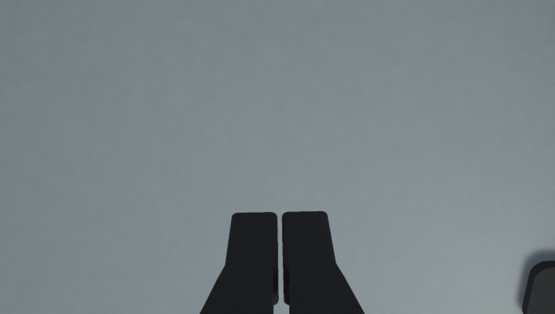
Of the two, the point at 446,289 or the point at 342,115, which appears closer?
the point at 342,115

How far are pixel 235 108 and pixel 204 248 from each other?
4.8cm

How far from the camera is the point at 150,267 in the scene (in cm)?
16.1

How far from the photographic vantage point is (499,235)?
0.508ft

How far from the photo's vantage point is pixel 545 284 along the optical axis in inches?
6.26

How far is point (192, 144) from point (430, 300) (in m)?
0.094

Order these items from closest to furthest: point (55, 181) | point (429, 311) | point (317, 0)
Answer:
point (317, 0) < point (55, 181) < point (429, 311)

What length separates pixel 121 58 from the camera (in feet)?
0.432

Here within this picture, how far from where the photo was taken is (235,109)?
13.8cm

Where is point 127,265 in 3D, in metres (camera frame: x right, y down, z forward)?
(-0.048, 0.035, 0.161)

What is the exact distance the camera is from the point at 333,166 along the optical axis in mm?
145

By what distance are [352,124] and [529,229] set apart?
0.217 feet

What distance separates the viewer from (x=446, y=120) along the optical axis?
0.139m

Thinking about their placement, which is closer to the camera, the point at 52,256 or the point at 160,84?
the point at 160,84

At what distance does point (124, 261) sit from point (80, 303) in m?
0.025

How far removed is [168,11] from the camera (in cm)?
12.6

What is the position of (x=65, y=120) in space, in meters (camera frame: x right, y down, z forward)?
(-0.059, -0.010, 0.139)

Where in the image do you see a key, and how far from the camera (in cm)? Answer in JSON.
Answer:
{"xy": [540, 290], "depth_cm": 16.0}
